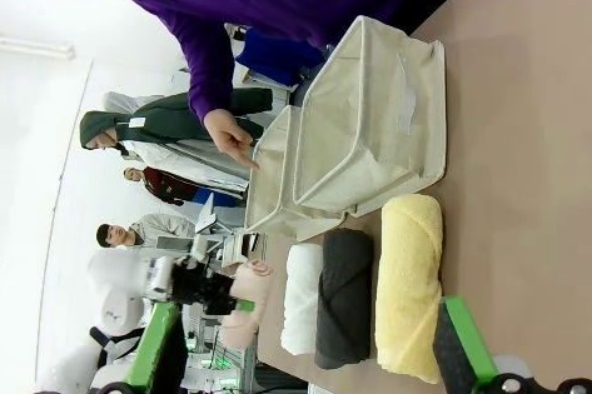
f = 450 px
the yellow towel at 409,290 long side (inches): 8.4
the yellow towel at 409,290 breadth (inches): 3.1
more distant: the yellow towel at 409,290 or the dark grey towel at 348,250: dark grey towel
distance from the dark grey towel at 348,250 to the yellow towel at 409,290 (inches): 7.8
